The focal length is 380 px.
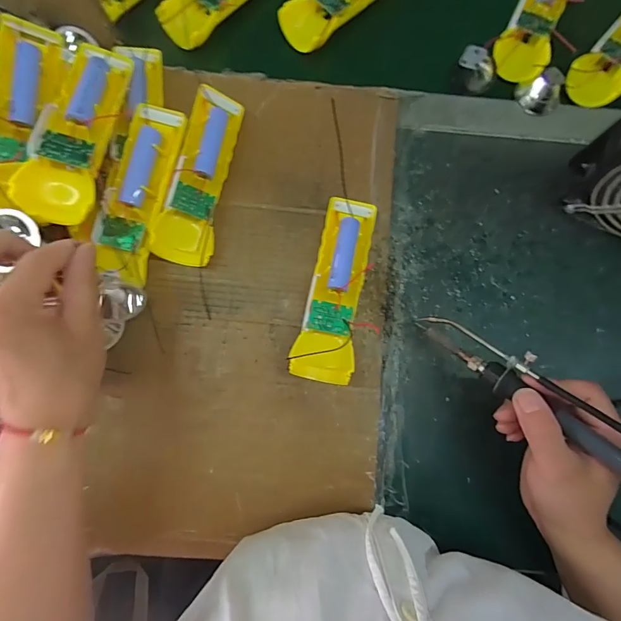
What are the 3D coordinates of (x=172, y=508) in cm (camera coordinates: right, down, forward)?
(-10.9, 15.6, 30.3)

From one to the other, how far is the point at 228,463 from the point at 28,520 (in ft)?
0.460

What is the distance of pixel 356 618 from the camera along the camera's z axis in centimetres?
19.8

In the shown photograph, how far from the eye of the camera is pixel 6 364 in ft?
0.664

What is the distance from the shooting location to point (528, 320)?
0.341 metres

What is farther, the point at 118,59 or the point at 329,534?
the point at 118,59

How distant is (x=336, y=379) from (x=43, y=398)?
195 millimetres

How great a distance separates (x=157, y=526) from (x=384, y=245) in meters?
0.299

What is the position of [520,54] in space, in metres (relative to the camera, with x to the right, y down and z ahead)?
(0.191, -0.233, 0.349)

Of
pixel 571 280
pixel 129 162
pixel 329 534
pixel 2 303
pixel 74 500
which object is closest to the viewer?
pixel 2 303

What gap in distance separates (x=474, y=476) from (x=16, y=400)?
0.338 metres

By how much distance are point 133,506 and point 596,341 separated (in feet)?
1.356

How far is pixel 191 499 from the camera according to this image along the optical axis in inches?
12.13

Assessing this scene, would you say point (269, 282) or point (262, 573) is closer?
point (262, 573)

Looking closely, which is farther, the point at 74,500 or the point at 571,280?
the point at 571,280

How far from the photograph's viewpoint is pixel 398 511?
320 mm

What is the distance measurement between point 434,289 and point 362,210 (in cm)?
9.8

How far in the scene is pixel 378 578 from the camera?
0.701 ft

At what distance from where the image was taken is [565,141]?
35.5cm

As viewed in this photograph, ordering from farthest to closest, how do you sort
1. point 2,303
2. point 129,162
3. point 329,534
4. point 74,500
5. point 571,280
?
1. point 571,280
2. point 129,162
3. point 329,534
4. point 74,500
5. point 2,303

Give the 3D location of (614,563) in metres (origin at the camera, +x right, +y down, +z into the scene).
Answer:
(0.198, 0.164, 0.249)

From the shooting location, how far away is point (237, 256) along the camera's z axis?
348 mm

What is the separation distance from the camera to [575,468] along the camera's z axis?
0.803 ft
